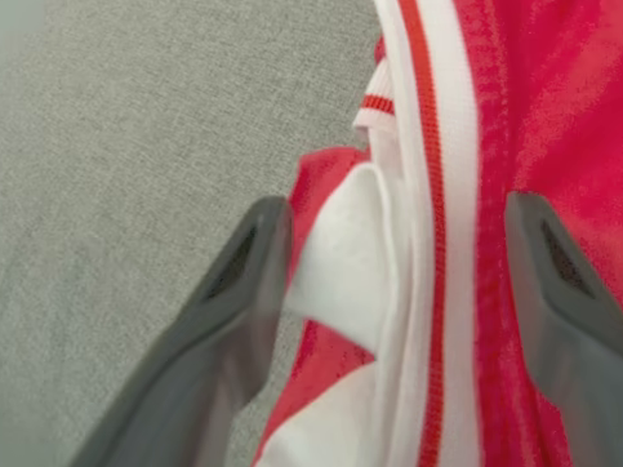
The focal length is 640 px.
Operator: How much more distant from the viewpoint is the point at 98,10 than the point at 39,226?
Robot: Around 5.2 centimetres.
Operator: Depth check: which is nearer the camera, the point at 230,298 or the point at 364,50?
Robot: The point at 230,298.
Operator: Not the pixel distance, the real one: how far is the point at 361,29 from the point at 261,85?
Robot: Around 4.5 centimetres.
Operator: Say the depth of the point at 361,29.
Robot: Around 21.4 centimetres.
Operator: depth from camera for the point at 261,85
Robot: Around 23.6 centimetres.
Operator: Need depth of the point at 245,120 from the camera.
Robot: Around 23.3 centimetres.
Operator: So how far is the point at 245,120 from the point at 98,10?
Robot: Around 17.3 centimetres.
